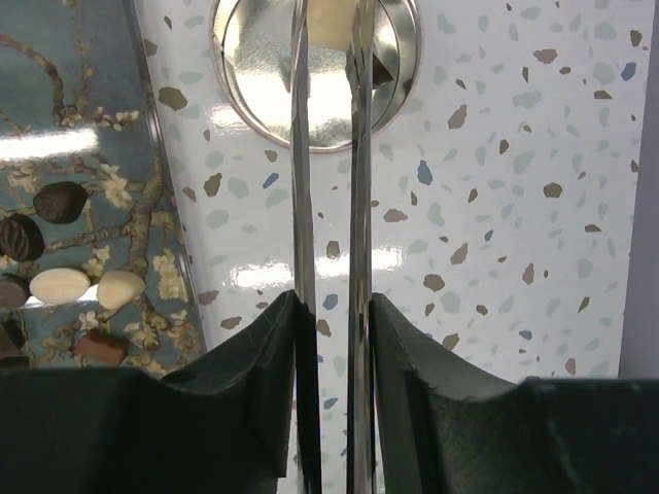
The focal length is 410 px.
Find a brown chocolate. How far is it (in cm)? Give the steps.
Location: (60, 201)
Edge pixels: (60, 182), (60, 223)
Size in pixels = 223 - 182 = 41 px
True size ~ 3.0 cm
Depth = focal length * true size / size in pixels = 410 * 3.0 / 41 = 30.0 cm
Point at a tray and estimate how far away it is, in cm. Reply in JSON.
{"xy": [78, 122], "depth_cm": 29.5}
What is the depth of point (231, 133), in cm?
31.8
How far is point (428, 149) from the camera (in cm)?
34.3
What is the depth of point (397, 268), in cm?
36.5
